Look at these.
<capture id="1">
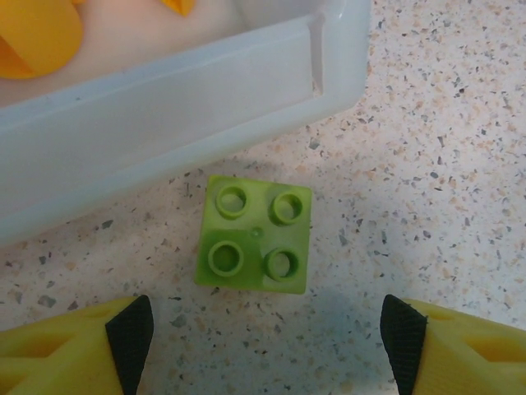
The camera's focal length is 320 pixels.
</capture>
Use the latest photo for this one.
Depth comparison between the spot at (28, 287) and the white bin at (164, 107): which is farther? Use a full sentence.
Of the spot at (28, 287) and the white bin at (164, 107), the more remote from the camera is the spot at (28, 287).
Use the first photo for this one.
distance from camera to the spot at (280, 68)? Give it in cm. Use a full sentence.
The spot at (280, 68) has a depth from the camera of 8.2 cm.
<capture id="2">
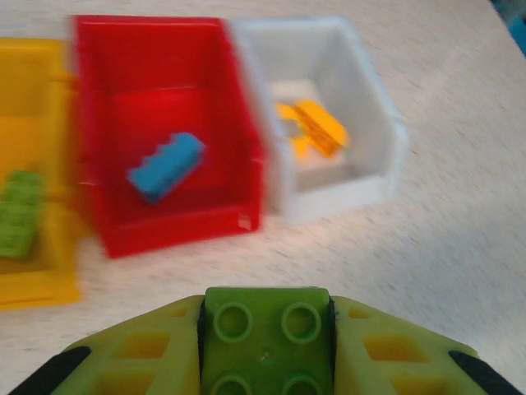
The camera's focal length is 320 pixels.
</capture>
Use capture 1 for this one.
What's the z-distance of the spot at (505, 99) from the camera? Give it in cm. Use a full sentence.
The range from the camera to the spot at (505, 99) is 14.2 cm.
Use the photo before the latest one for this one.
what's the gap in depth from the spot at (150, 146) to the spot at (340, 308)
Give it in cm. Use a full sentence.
With the spot at (150, 146) set to zero depth, the spot at (340, 308) sits at 3.4 cm.
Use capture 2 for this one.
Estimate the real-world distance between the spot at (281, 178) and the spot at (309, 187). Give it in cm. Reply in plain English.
Straight-line distance, the spot at (281, 178) to the spot at (309, 187): 8.5 cm.
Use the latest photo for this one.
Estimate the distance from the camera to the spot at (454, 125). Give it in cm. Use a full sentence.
The distance from the camera to the spot at (454, 125) comes out to 41.0 cm.
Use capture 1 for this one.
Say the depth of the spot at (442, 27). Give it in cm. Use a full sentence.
The spot at (442, 27) sits 14.5 cm from the camera.
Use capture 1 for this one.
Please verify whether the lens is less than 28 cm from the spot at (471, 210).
yes
